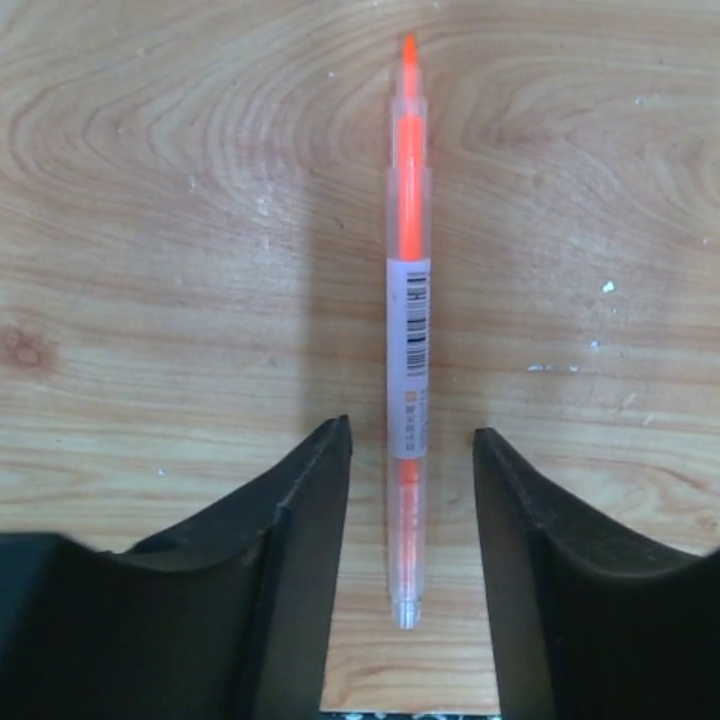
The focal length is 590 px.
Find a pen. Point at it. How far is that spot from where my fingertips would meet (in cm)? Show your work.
Where the fingertips would meet: at (408, 438), depth ~ 14.9 cm
Pen: at (410, 179), depth ~ 12.9 cm
Forward = object depth - fingertip depth = 12.9 - 14.9 = -2.0 cm
Right of the fingertips ~ 0.1 cm
Down from the fingertips ~ -5.9 cm
Straight-line distance = sqrt(forward**2 + right**2 + down**2) = sqrt((-2.0)**2 + 0.1**2 + (-5.9)**2) = 6.2 cm
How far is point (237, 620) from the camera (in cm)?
6.6
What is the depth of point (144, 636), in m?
0.050
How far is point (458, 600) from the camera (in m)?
0.170
